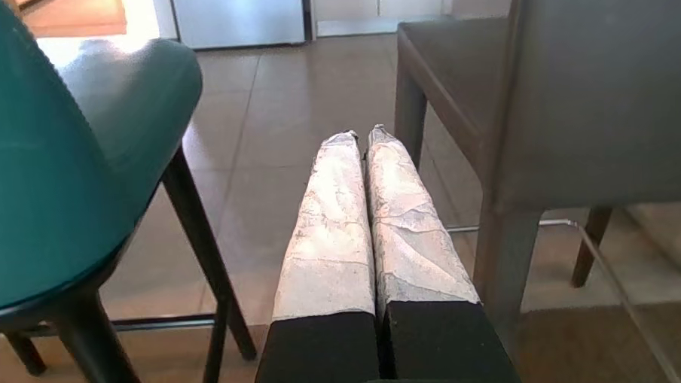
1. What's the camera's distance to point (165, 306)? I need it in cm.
105.0cm
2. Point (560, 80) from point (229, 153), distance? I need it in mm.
1356mm
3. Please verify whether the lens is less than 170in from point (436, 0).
yes
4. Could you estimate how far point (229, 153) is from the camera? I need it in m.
1.597m
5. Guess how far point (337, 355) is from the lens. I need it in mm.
72mm
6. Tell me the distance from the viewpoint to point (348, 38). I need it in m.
2.493m
